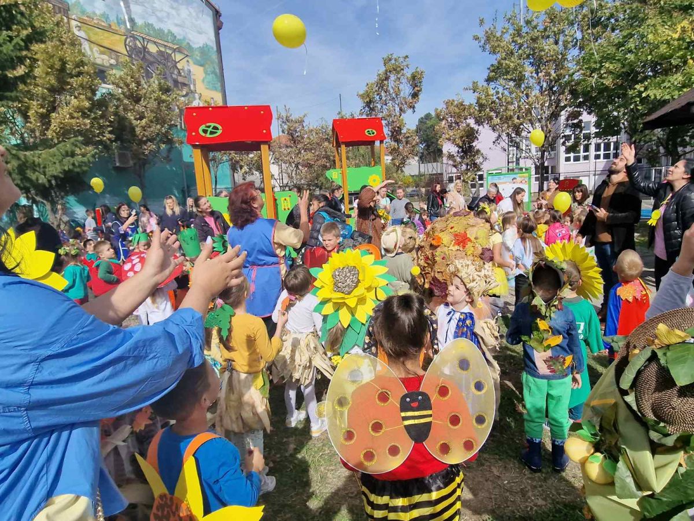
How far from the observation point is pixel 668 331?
104cm

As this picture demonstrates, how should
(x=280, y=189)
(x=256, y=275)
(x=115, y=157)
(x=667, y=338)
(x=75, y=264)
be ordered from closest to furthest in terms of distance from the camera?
(x=667, y=338) < (x=256, y=275) < (x=75, y=264) < (x=115, y=157) < (x=280, y=189)

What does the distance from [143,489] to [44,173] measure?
1614cm

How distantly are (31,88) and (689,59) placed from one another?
19634 mm

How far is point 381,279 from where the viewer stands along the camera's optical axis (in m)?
2.99

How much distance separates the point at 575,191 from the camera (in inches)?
301

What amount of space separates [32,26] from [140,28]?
51.1ft

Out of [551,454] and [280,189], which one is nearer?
[551,454]

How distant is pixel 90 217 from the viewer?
1291 cm

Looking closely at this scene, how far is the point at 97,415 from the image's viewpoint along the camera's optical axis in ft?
3.14

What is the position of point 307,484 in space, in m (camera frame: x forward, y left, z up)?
(2.88, 0.29, -1.64)

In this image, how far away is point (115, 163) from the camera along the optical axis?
2042 centimetres

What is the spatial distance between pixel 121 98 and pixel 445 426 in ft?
71.7

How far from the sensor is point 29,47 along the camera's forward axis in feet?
39.9

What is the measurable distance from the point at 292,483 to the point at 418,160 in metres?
38.4

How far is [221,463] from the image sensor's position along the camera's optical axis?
143cm

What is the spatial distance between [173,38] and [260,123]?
76.4 ft

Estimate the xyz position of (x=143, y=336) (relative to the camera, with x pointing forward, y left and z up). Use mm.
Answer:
(1004, 520, -195)

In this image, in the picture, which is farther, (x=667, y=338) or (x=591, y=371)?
(x=591, y=371)

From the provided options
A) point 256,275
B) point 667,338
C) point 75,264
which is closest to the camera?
point 667,338

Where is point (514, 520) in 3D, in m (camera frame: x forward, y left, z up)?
(2.42, -1.03, -1.60)

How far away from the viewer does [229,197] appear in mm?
3668

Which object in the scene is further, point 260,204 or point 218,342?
point 260,204
